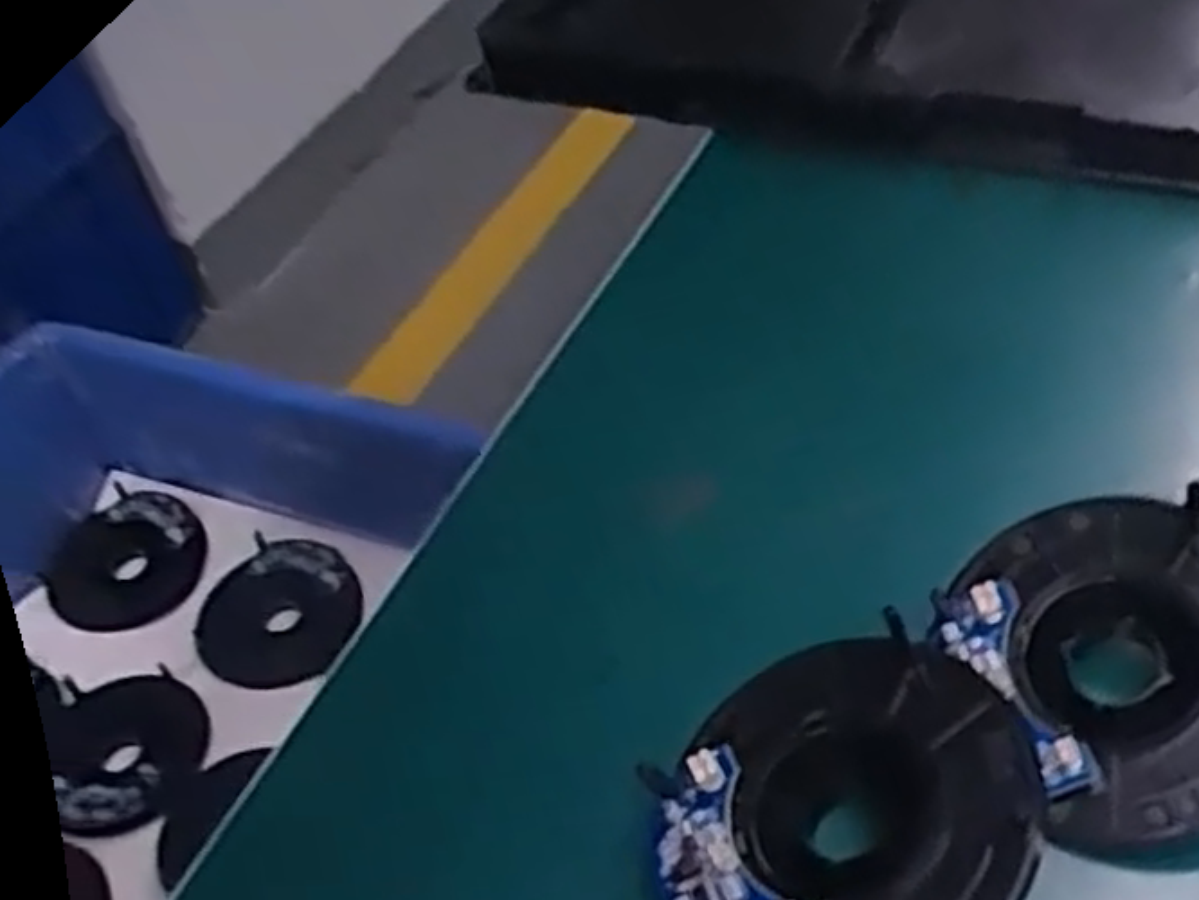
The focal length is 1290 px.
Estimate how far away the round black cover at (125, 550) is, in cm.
86.6
